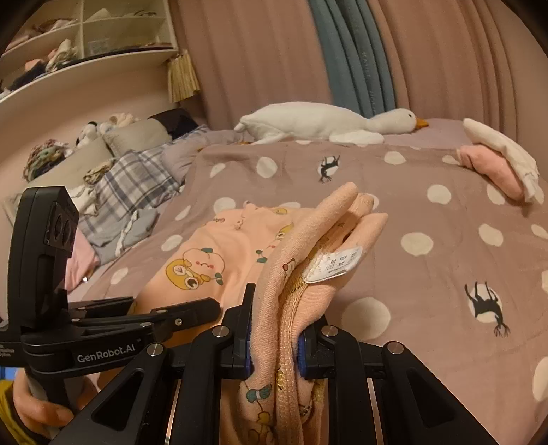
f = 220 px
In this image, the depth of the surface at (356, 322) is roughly 24.4 centimeters.
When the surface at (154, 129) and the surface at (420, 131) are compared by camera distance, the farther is the surface at (154, 129).
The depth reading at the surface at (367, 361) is 6.2 centimeters.
